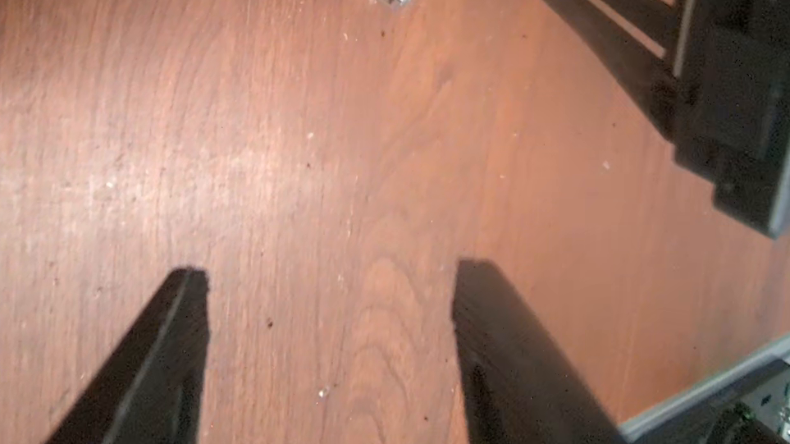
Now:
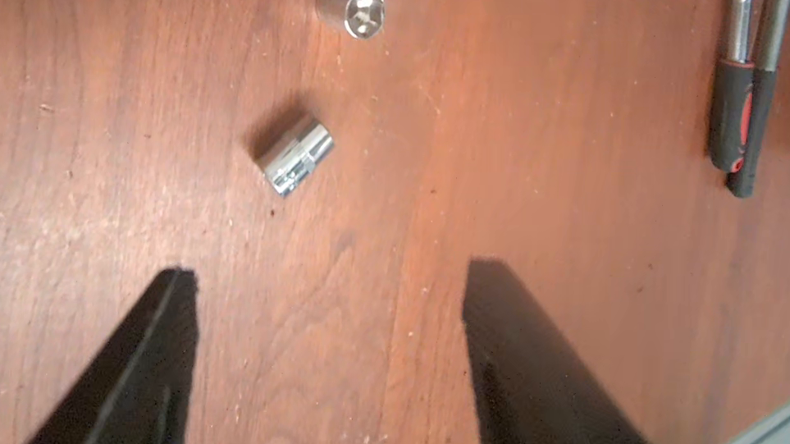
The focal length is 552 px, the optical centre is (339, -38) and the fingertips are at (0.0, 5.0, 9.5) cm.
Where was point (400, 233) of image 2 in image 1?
[494, 74]
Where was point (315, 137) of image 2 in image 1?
out of view
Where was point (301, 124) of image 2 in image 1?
out of view
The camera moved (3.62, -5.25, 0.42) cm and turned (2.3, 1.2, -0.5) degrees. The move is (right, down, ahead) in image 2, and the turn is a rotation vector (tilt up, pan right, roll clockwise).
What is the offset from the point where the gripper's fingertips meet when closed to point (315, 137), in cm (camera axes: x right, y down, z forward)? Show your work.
Match in image 1: out of view, so can't triangulate
Estimated depth ≈ 19.1 cm
Right of the camera ≈ -0.8 cm
Down from the camera ≈ 5.6 cm
From the fingertips = (right, down, depth) − fingertips = (-0.8, 5.6, 19.1) − (0.0, 5.0, 9.5) = (-0.8, 0.6, 9.6) cm
Between the fingers? no
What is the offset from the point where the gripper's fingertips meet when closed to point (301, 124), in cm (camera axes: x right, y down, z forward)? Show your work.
Match in image 1: out of view, so can't triangulate
Estimated depth ≈ 19.5 cm
Right of the camera ≈ -1.3 cm
Down from the camera ≈ 5.3 cm
From the fingertips = (right, down, depth) − fingertips = (-1.3, 5.3, 19.5) − (0.0, 5.0, 9.5) = (-1.3, 0.3, 10.0) cm
Between the fingers? no
